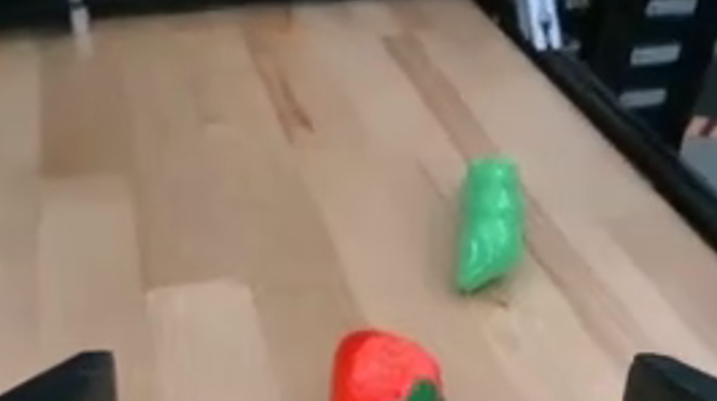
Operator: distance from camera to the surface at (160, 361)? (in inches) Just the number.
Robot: 14.2
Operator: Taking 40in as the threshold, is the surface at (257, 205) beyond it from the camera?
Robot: no
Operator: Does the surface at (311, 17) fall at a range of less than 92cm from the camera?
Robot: yes
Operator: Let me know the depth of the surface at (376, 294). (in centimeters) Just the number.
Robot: 40.6
